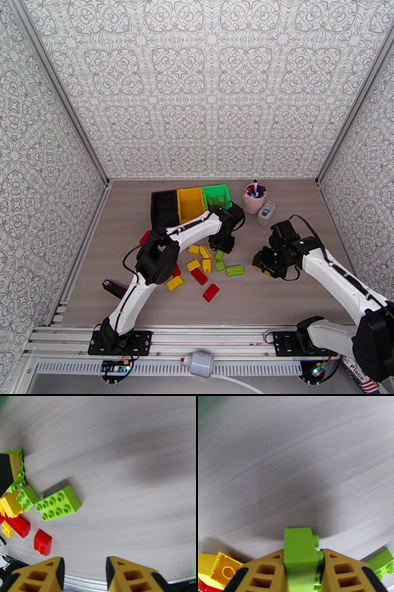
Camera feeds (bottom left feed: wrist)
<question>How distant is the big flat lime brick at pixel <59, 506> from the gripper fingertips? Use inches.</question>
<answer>3.7</answer>
